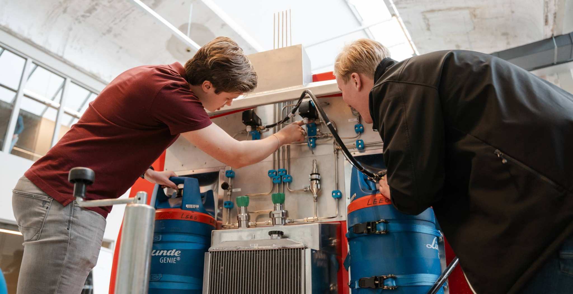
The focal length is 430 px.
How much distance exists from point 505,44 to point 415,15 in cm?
131

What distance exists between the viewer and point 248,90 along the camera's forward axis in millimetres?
1900

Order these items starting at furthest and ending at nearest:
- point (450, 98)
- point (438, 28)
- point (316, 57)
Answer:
point (316, 57)
point (438, 28)
point (450, 98)

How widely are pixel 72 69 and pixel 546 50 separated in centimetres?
681

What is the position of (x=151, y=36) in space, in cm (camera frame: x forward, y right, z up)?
(652, -205, 169)

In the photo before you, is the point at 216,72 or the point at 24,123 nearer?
the point at 216,72

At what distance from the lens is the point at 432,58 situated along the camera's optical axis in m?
1.21

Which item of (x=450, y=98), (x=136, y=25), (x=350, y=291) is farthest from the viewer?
(x=136, y=25)

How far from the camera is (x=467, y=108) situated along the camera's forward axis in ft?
3.69

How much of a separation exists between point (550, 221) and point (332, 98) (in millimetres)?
1736

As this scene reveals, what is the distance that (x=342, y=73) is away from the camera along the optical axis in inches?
63.8

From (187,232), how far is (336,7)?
4795 mm

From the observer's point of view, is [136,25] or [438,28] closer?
[438,28]

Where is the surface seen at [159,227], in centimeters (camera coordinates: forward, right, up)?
(216, -64, -41)

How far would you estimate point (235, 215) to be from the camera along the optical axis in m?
2.53

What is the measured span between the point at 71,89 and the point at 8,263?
2925 millimetres

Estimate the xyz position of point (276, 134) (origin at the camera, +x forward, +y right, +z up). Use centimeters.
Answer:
(218, -5, 7)

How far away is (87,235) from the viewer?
1482 mm

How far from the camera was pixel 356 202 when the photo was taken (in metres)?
1.91

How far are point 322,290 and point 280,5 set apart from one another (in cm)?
496

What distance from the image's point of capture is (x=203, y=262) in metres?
2.19

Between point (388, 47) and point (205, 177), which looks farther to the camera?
point (388, 47)

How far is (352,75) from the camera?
1.59 meters
